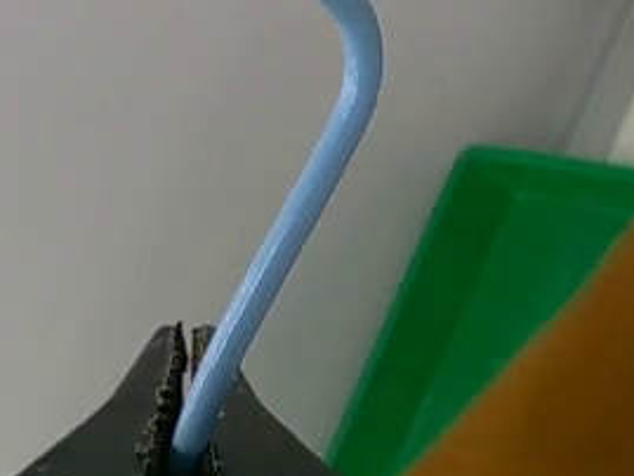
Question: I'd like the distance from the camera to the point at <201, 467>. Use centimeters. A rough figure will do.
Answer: 10

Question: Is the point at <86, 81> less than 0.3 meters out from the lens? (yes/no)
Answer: no

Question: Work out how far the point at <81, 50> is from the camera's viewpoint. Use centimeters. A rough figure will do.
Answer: 58

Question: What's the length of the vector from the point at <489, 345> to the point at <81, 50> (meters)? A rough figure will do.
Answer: 0.37

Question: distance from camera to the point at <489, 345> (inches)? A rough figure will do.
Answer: 28

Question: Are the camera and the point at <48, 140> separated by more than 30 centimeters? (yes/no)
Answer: yes

